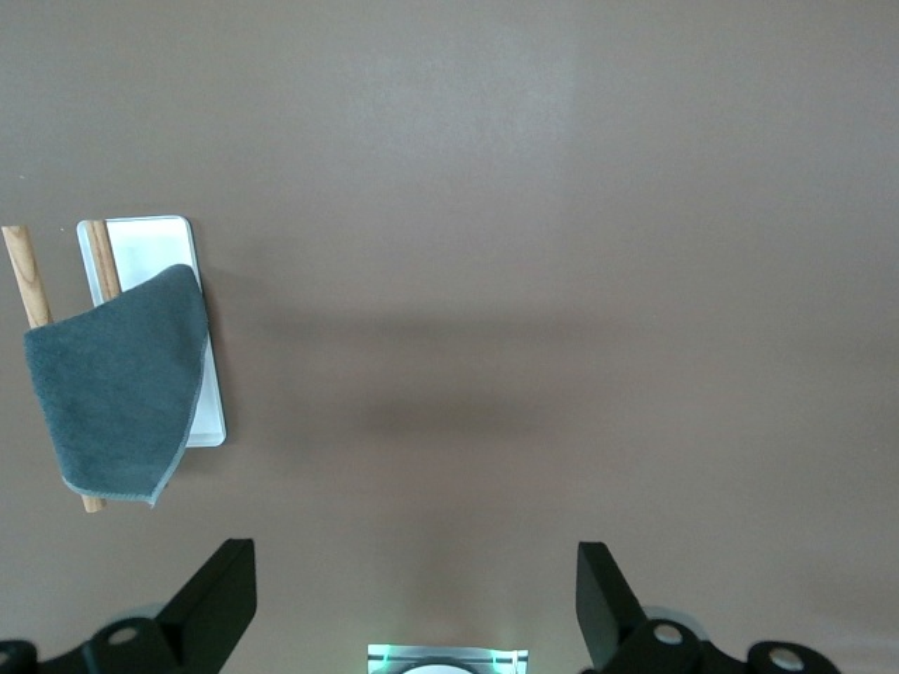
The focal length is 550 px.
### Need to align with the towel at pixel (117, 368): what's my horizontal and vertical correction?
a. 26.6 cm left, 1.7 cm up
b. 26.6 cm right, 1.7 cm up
a

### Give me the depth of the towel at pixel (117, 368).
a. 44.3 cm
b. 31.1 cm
a

